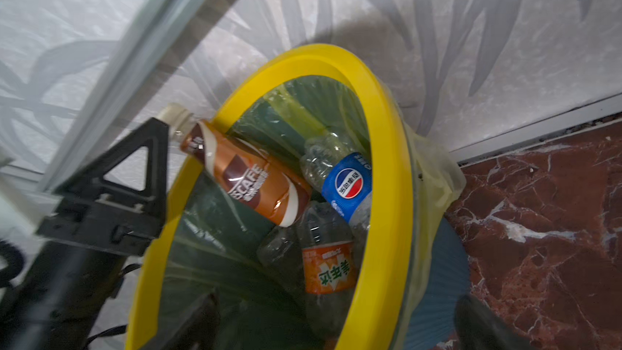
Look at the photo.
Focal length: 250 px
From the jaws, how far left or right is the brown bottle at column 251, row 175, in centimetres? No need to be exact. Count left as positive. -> 7
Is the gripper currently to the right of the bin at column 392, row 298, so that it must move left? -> No
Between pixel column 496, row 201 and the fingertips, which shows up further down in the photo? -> The fingertips
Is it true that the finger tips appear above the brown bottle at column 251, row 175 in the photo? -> No
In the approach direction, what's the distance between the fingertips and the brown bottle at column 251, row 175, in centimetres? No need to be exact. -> 13
